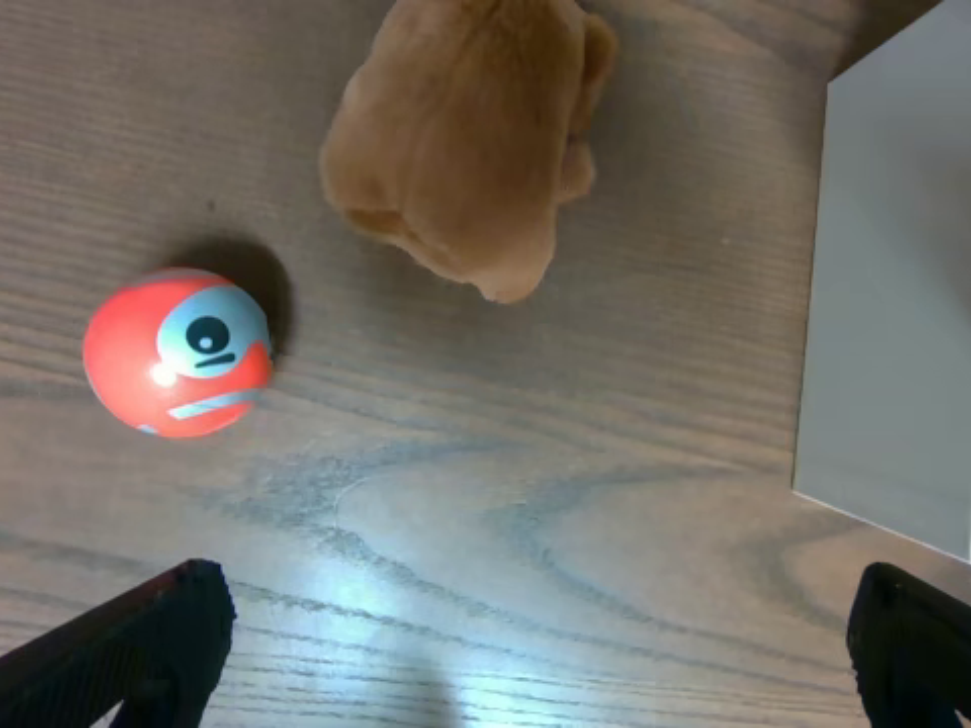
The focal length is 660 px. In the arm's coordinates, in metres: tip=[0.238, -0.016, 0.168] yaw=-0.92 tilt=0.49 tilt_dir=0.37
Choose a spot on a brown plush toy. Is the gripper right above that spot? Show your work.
Brown plush toy: at (456, 160)
Spot straight below the gripper: (466, 447)
Offset right in the image ≈ -0.008 m
Offset up in the image ≈ 0.097 m
Image right, in the arm's axes = (cos(yaw), sin(yaw)) = (cos(-0.92), sin(-0.92)) = (0.606, -0.796)
Image up, in the arm's axes = (-sin(yaw), cos(yaw)) = (0.796, 0.606)
Move = offset right × image right + offset up × image up = -0.008 × (0.606, -0.796) + 0.097 × (0.796, 0.606) = (0.072, 0.065) m
Goal = tip + move = (0.238, -0.016) + (0.072, 0.065) = (0.310, 0.049) m
Distance to move = √(0.072² + 0.065²) = 0.097 m
Lined up (within 0.02 m)? 0.097 ≥ 0.02, so no
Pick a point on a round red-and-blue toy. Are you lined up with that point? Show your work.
Round red-and-blue toy: at (177, 346)
Spot straight below the gripper: (466, 447)
Offset right in the image ≈ -0.095 m
Offset up in the image ≈ 0.039 m
Image right, in the arm's axes = (cos(yaw), sin(yaw)) = (cos(-0.92), sin(-0.92)) = (0.606, -0.796)
Image up, in the arm's axes = (-sin(yaw), cos(yaw)) = (0.796, 0.606)
Move = offset right × image right + offset up × image up = -0.095 × (0.606, -0.796) + 0.039 × (0.796, 0.606) = (-0.027, 0.099) m
Goal = tip + move = (0.238, -0.016) + (-0.027, 0.099) = (0.211, 0.083) m
Distance to move = √((-0.027)² + 0.099²) = 0.103 m
Lined up (within 0.02 m)? 0.103 ≥ 0.02, so no
